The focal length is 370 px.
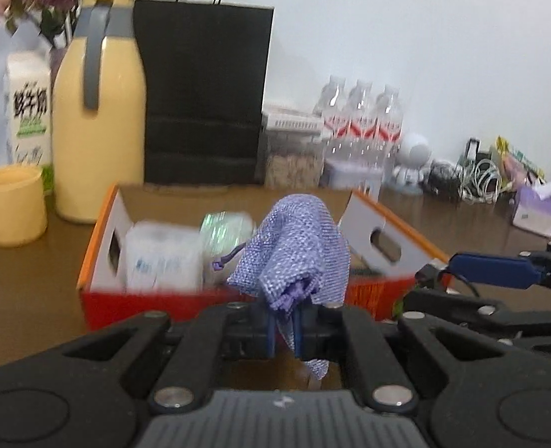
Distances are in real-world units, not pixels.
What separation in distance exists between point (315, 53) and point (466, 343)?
28.24 inches

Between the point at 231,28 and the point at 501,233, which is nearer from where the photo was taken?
the point at 231,28

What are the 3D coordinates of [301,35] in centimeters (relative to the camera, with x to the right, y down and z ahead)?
(4.9, -37.1, 67.0)

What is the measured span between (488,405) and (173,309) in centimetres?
23.2

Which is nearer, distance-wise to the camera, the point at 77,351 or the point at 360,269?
the point at 77,351

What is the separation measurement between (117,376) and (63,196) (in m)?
0.480

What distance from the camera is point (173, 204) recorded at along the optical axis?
18.01 inches

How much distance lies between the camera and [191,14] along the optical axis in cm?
52.6

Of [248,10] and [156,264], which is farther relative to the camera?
[248,10]

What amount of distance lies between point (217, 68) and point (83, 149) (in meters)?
0.259

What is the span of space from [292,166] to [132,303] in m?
0.447

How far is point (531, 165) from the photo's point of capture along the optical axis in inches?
34.00

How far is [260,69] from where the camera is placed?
573 millimetres

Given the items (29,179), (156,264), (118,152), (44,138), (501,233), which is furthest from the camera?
(501,233)

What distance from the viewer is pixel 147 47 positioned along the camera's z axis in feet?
1.748

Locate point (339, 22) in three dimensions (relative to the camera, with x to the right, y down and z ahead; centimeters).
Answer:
(12.9, -40.8, 67.1)

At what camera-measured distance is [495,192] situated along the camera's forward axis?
0.800m

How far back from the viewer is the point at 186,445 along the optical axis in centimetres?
4.8

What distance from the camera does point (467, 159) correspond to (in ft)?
2.732

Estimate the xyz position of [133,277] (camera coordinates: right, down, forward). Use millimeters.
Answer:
(-115, 45, 286)

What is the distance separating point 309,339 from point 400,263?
1.080ft

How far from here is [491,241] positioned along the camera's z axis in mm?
585

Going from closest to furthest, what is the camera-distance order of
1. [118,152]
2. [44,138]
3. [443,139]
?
[118,152]
[44,138]
[443,139]
